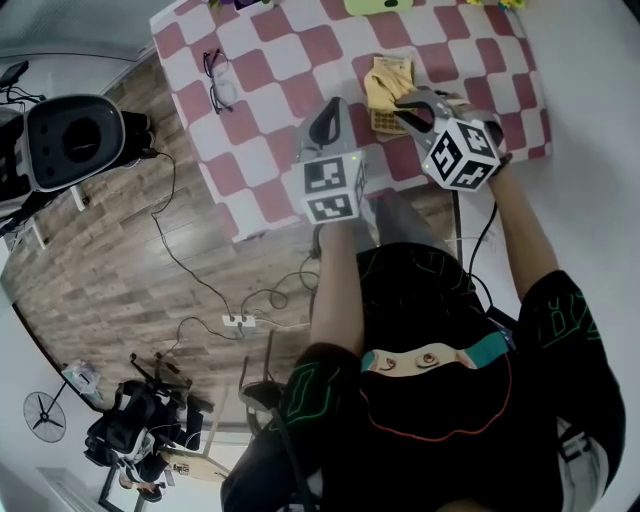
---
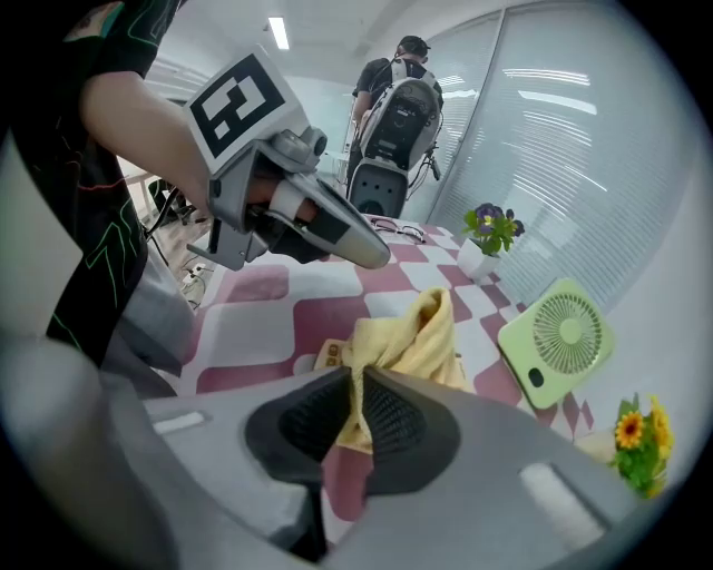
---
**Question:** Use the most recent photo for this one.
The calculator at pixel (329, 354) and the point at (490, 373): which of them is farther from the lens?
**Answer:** point at (490, 373)

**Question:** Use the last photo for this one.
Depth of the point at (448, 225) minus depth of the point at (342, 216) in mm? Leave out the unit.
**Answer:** 864

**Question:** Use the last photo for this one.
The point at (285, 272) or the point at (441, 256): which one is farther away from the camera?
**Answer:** point at (441, 256)

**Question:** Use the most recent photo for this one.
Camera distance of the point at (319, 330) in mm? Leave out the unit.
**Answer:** 162

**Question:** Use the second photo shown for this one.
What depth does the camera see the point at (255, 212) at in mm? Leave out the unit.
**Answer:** 114

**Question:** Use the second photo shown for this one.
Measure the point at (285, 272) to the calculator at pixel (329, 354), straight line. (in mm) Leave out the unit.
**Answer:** 126

